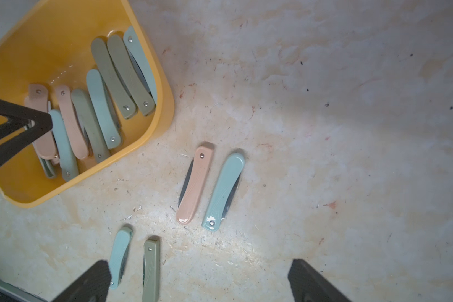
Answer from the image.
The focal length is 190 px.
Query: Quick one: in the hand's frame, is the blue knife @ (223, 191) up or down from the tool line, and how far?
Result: down 4.7 centimetres
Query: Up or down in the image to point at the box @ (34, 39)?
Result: up
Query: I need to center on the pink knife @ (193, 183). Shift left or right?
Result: left
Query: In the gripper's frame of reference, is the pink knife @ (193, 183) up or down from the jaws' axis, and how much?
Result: down 4.2 centimetres
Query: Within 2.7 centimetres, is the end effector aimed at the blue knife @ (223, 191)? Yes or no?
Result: no
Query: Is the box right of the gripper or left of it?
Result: left
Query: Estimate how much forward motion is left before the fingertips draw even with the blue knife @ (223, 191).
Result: 12.1 centimetres
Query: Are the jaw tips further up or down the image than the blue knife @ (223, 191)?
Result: down
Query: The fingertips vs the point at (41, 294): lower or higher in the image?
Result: higher
